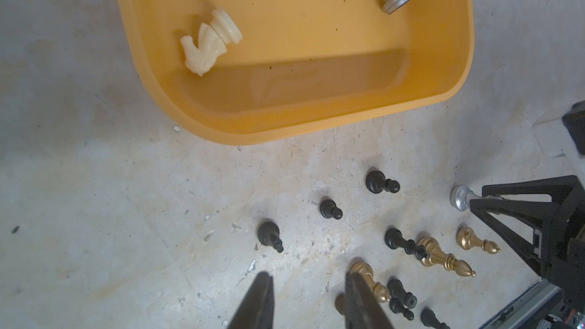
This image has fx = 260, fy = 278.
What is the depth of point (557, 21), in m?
0.400
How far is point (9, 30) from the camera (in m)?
0.145
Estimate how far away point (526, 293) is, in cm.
38.1
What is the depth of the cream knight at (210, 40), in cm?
16.8
